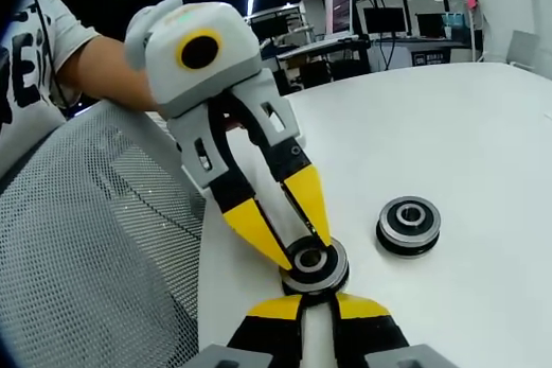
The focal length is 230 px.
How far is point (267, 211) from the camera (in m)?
0.200
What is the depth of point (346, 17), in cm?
56.2
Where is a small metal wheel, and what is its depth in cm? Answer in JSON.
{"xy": [318, 274], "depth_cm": 11.9}
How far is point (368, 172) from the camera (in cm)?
21.0
